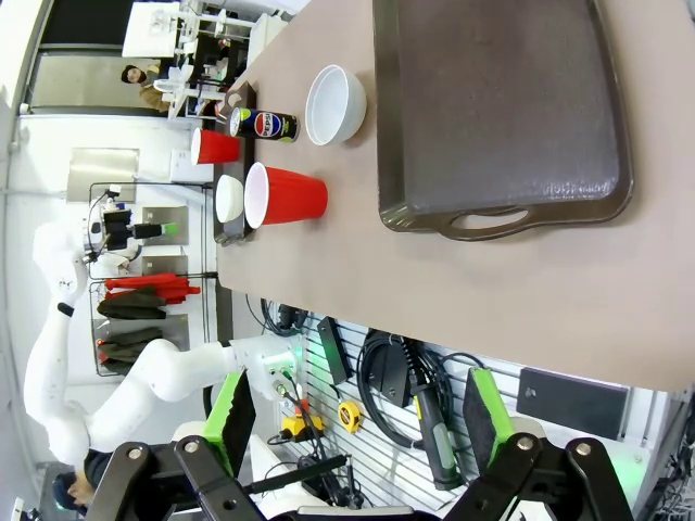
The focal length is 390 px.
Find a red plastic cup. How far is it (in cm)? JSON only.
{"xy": [278, 195], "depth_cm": 54.3}
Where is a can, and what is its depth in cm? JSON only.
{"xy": [252, 124], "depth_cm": 62.6}
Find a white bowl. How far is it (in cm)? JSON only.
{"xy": [324, 105], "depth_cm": 55.0}
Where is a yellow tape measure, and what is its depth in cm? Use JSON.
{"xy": [349, 411], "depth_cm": 80.6}
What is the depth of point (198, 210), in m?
3.869
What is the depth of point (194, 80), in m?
2.494
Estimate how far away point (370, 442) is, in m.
0.767
